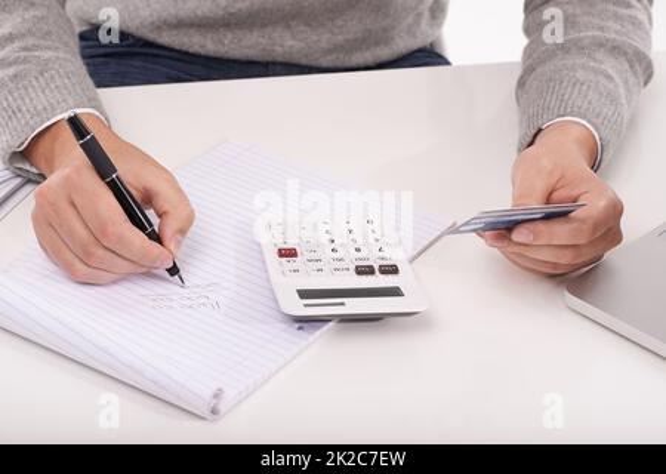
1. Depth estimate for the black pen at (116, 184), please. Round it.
0.95m
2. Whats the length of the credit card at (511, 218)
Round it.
0.08m
